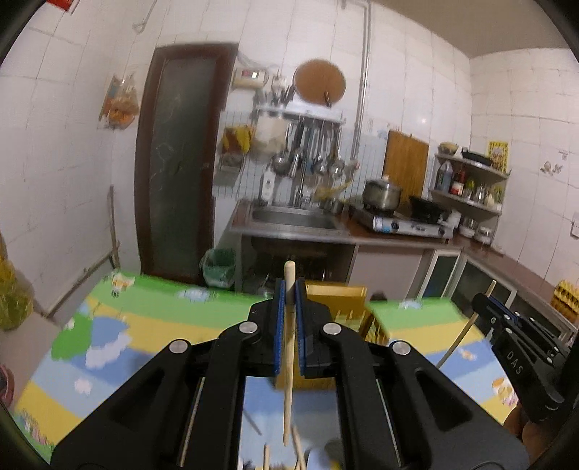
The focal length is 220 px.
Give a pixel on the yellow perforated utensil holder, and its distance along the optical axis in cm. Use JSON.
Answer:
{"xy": [338, 307], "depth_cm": 33.0}

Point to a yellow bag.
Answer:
[11,297]

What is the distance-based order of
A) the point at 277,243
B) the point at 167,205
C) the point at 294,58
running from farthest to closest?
1. the point at 167,205
2. the point at 294,58
3. the point at 277,243

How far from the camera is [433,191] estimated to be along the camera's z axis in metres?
1.650

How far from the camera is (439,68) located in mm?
1322

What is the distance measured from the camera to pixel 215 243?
1570mm

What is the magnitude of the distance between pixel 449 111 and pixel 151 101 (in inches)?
98.98

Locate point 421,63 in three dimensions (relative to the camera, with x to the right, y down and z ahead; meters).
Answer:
(1.172, -1.485, 1.298)

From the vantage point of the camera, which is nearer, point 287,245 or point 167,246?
point 287,245

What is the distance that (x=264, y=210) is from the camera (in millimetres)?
1291

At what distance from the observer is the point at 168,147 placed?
52.09 inches

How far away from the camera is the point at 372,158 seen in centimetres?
152.1

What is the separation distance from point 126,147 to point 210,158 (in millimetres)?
700

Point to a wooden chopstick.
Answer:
(288, 358)

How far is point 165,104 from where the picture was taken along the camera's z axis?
1212 mm

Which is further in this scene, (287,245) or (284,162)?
(284,162)

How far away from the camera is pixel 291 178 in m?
1.476

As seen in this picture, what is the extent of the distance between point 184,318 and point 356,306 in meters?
0.344

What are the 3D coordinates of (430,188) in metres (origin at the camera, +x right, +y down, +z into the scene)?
(1.250, -0.373, 1.676)

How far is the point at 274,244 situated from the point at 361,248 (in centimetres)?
44.8
